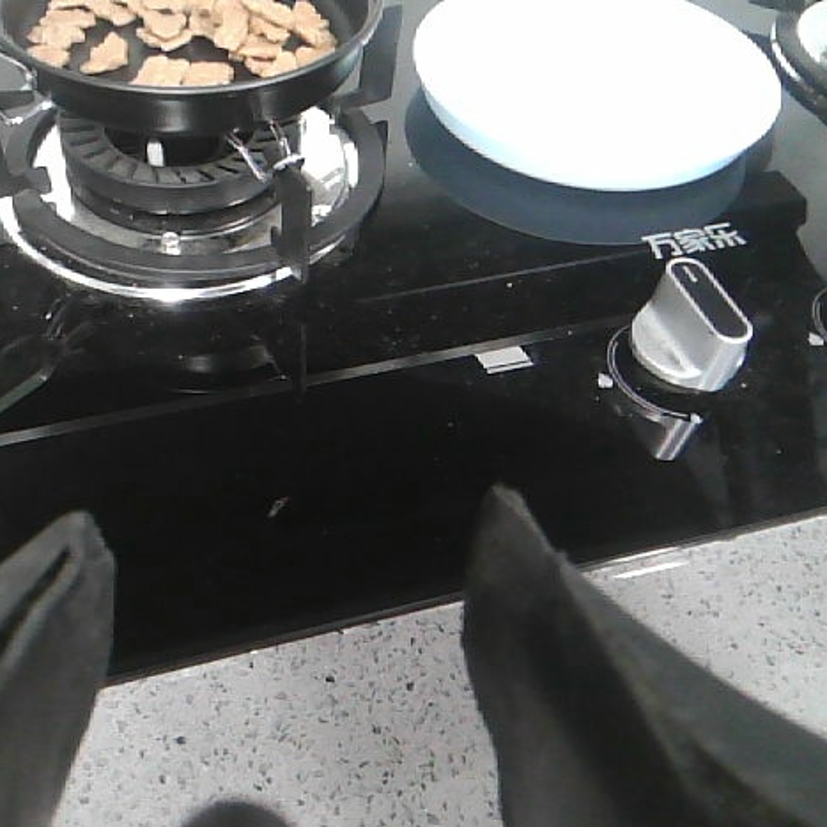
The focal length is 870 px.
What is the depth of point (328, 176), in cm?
41.2
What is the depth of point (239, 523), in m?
0.299
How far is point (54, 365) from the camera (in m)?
0.343
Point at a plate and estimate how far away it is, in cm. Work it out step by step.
Position in the image: (615, 96)
Edge pixels: (427, 95), (780, 95)
Span in pixels = 780 − 427 = 353 px
Actual span ≈ 17.7 cm
Depth = focal length × actual span ÷ span in pixels = 870 × 17.7 ÷ 353 = 43.6 cm
